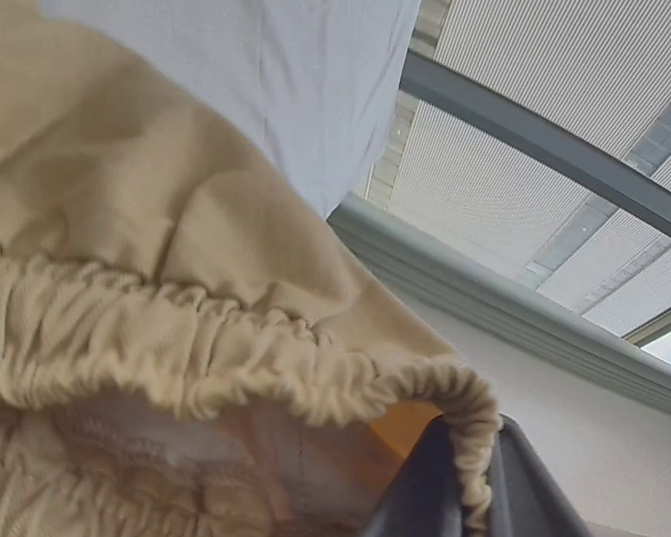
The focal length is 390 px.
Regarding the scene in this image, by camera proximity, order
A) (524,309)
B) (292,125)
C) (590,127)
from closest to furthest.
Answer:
1. (292,125)
2. (590,127)
3. (524,309)

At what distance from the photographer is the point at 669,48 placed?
2.378 ft

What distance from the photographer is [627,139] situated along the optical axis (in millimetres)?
1034

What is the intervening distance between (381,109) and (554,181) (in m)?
0.685

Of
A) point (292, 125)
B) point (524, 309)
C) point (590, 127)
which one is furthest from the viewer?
point (524, 309)

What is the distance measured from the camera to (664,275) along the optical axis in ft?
4.180

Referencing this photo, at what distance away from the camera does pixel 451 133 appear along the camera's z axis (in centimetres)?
134.3

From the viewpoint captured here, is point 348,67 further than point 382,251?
No

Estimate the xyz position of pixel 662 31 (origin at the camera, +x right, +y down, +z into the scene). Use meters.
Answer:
(0.887, -0.676, 0.703)

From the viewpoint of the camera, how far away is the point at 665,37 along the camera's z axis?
0.711 meters

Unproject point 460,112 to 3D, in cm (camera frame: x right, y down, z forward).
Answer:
(40.8, -53.3, 121.2)

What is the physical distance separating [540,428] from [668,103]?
170.6 cm

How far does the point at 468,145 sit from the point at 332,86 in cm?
71.3

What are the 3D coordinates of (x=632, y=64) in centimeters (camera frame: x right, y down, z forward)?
(86.9, -61.9, 83.8)

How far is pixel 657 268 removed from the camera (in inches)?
49.85

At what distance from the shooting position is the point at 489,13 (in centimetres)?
99.8

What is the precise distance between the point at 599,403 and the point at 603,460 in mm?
338

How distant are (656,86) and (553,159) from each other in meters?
0.426

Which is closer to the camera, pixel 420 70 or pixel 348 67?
pixel 348 67

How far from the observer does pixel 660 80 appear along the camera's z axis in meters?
0.810

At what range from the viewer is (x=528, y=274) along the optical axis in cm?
171.2

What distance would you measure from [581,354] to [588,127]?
1.239 metres

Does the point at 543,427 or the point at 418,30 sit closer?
the point at 418,30
